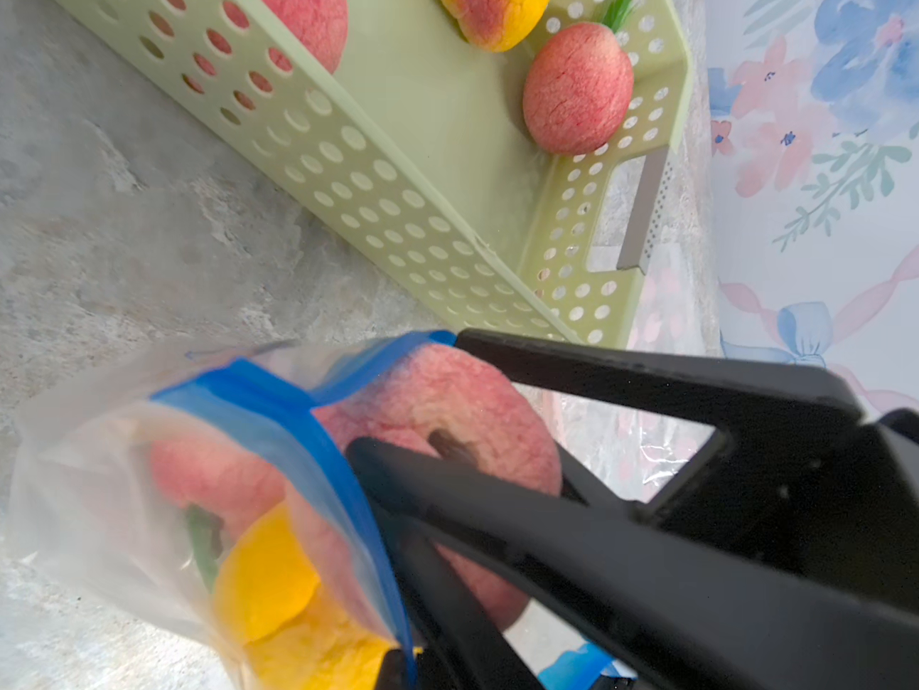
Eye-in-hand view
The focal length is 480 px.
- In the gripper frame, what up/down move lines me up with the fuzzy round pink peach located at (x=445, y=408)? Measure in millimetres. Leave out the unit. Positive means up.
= 41
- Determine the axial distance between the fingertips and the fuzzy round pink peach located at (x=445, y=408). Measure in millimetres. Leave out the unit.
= 26
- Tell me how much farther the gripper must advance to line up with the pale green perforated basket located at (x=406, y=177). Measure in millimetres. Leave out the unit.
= 119
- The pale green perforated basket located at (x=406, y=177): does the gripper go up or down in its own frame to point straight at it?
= up
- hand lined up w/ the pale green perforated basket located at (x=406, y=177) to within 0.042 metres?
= No
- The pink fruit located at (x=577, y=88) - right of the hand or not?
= Yes
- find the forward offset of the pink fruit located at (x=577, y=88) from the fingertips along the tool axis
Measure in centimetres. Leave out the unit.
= 26.6
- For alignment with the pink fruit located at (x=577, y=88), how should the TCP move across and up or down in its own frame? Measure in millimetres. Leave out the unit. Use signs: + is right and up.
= [97, 113]
